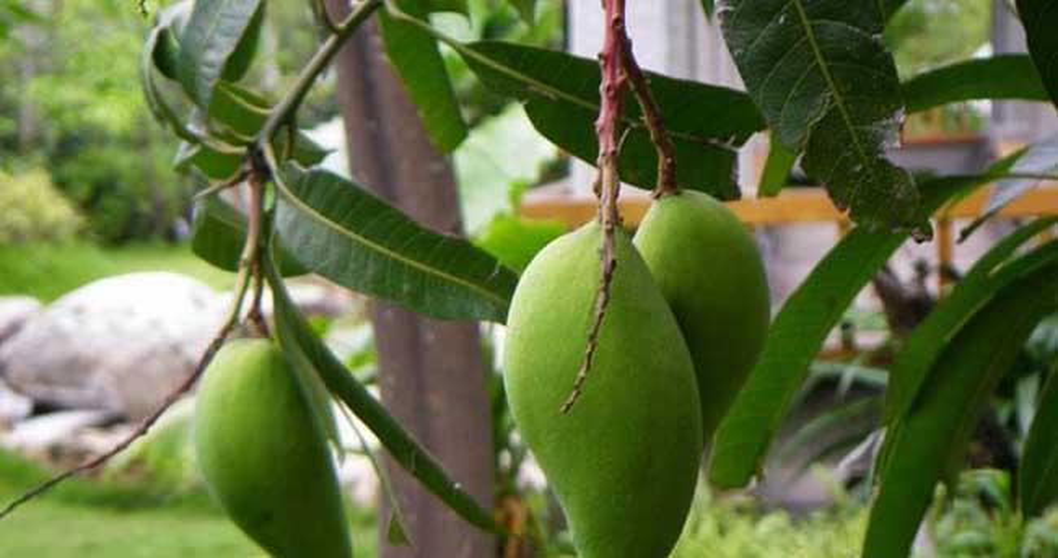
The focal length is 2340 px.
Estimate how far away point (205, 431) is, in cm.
107.1
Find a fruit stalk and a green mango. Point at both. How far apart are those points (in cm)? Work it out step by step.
Fruit stalk: at (651, 119), depth ~ 97.1 cm
Green mango: at (710, 292), depth ~ 96.5 cm
Gap in the image plane ~ 7.6 cm
Depth gap = 97.1 - 96.5 = 0.6 cm
Straight-line distance = sqrt(gap in the image plane**2 + depth gap**2) = sqrt(7.6**2 + 0.6**2) = 7.6 cm
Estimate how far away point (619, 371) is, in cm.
86.6
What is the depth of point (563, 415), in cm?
87.9
